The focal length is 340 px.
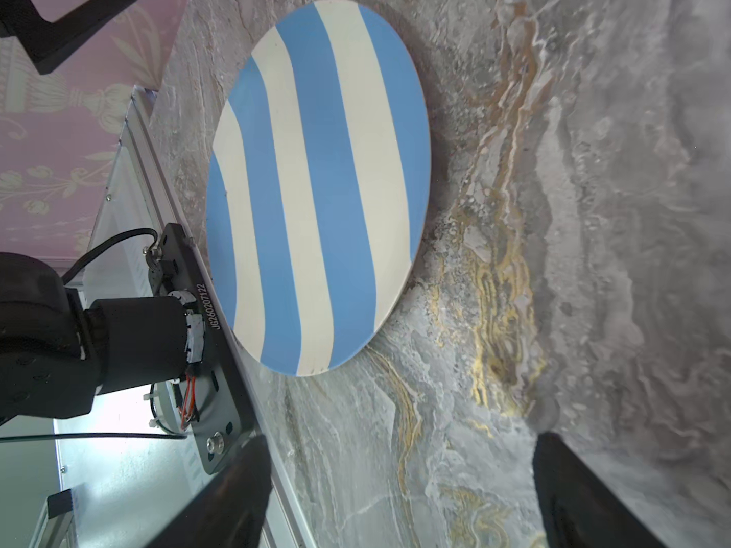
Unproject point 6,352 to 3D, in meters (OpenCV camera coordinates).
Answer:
(-0.183, 0.037, 0.200)

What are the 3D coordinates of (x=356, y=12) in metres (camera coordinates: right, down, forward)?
(-0.004, -0.126, 0.173)

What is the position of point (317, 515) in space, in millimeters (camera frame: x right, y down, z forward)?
(-26, 130, 209)

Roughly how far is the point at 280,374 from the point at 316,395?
0.122 feet

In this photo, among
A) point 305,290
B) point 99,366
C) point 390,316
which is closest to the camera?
point 390,316

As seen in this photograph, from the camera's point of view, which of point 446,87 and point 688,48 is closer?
point 688,48

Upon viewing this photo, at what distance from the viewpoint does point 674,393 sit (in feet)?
0.319

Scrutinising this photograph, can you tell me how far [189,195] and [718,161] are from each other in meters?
0.356

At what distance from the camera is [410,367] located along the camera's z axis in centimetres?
16.3

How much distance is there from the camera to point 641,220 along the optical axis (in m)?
0.102

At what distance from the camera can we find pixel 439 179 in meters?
0.152

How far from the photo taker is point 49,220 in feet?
1.666

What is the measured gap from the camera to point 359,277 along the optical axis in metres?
0.178

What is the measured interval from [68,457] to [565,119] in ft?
2.602

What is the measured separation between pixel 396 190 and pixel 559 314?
0.280 ft

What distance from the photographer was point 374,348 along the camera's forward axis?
0.587ft

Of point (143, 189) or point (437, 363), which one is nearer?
point (437, 363)

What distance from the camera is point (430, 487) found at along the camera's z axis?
157 mm

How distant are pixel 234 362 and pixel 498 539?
20.6 cm

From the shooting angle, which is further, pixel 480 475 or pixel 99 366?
pixel 99 366

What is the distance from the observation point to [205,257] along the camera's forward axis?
309mm

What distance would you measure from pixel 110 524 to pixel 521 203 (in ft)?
1.887

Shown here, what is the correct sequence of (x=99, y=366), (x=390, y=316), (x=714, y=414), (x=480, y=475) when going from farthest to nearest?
(x=99, y=366) > (x=390, y=316) > (x=480, y=475) > (x=714, y=414)
